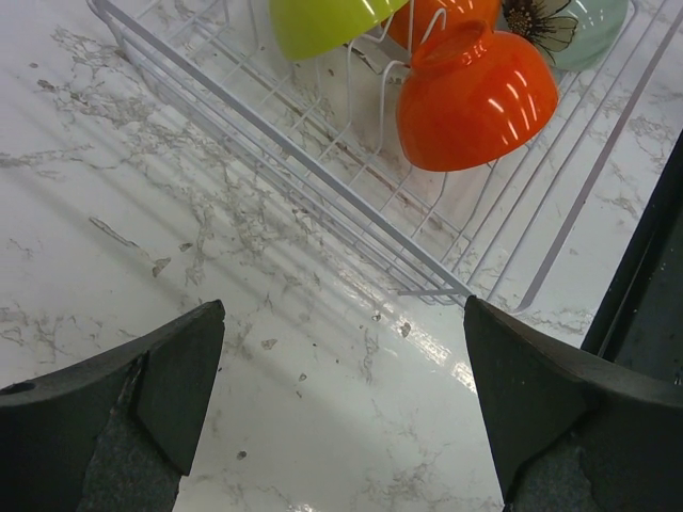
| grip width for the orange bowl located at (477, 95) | 0.098 m |
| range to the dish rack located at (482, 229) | 0.359 m |
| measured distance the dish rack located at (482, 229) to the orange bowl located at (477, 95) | 0.139 m |
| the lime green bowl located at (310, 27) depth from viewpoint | 0.256 m |
